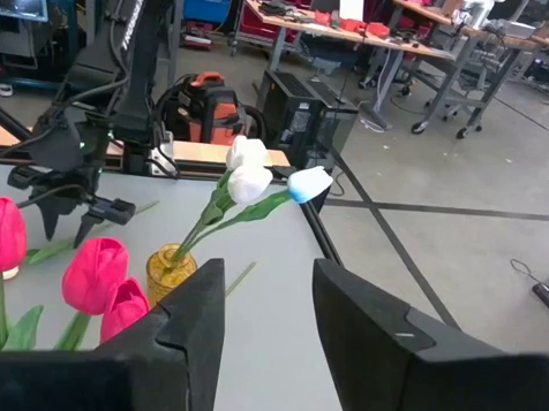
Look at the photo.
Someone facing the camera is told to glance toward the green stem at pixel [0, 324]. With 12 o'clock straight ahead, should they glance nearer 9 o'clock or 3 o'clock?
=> 3 o'clock
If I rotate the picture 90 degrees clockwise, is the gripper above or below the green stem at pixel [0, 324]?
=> below
